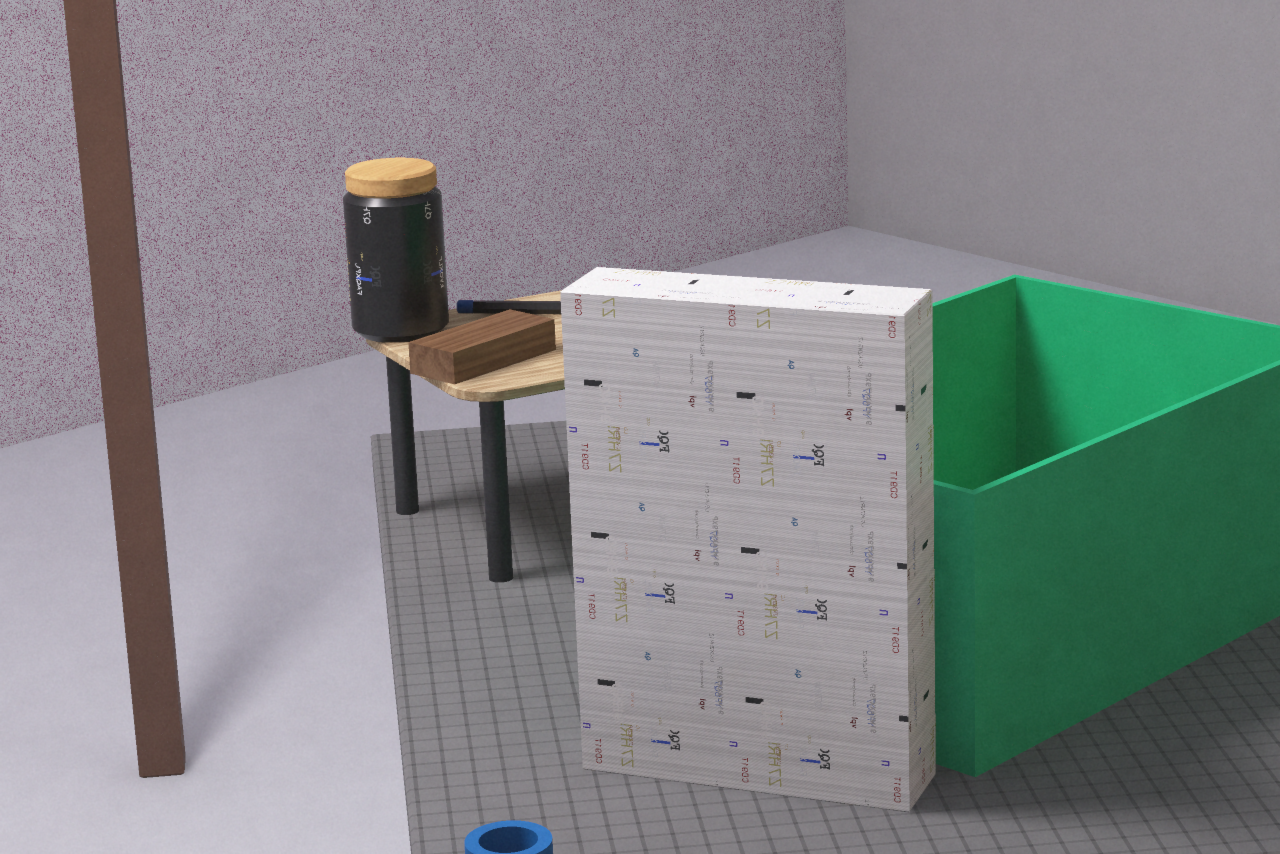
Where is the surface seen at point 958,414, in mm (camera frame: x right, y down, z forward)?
(219, -9, 2032)

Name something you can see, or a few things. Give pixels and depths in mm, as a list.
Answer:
- box (753, 532): 1621 mm

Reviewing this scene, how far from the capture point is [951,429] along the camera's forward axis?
203.0 cm

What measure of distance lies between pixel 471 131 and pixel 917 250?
970mm

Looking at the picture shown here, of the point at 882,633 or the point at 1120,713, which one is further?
the point at 1120,713

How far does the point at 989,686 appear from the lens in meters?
1.672

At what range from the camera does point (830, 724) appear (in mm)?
1640

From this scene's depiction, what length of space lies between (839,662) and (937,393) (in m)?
0.424

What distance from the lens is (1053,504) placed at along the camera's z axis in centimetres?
168.4

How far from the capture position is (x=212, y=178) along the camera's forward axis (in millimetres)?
4877

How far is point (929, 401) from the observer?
160.8 cm

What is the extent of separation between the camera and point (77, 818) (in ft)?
11.156

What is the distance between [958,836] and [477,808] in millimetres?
270

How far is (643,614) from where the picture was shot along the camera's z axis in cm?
166.3

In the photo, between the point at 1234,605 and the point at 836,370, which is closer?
the point at 836,370

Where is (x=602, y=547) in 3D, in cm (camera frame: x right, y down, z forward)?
(-2.1, 6.8, 165.9)

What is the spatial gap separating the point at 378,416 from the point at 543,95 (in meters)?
0.799

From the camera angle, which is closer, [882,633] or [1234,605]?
[882,633]
